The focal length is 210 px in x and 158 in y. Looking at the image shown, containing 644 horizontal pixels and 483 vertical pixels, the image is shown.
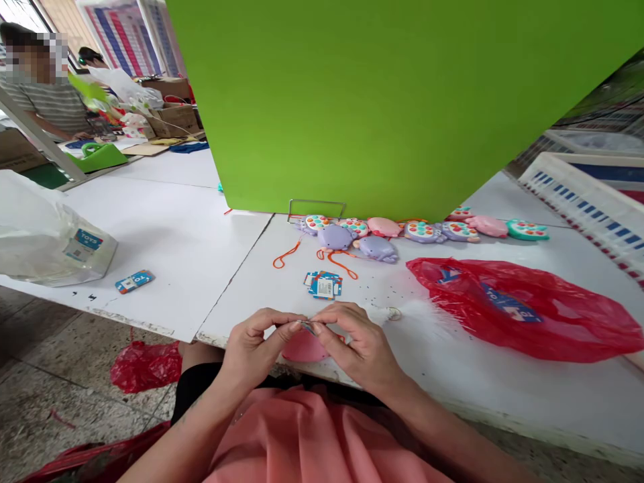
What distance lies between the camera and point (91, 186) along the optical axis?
0.609 metres

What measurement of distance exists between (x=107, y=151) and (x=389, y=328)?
1.264 meters

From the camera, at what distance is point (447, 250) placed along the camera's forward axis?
589 millimetres

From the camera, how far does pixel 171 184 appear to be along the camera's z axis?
2.316 feet

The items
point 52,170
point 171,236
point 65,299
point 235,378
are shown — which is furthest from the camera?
point 52,170

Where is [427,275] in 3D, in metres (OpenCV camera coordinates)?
(0.214, 0.095, 0.513)

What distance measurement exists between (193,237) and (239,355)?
43.6cm

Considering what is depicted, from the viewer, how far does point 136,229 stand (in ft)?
1.616

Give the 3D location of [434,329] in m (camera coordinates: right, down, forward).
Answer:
(0.186, 0.201, 0.421)

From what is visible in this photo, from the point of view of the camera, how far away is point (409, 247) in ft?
1.904

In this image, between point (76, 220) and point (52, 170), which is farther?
point (52, 170)

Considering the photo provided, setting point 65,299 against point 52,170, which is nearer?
point 65,299

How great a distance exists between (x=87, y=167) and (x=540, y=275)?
4.608ft

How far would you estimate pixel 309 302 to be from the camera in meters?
0.403

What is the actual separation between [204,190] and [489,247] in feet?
2.913

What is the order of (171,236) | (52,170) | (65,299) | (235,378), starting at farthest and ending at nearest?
(52,170) > (171,236) > (65,299) > (235,378)

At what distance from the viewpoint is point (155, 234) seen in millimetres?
491

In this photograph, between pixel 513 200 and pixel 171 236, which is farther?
pixel 513 200

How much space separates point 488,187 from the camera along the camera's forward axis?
88.8 cm

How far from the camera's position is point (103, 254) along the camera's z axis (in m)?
0.380

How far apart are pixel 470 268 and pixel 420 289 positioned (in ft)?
0.337

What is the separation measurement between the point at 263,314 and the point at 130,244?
48.8 cm

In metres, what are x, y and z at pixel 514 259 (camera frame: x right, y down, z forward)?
(0.424, 0.053, 0.598)
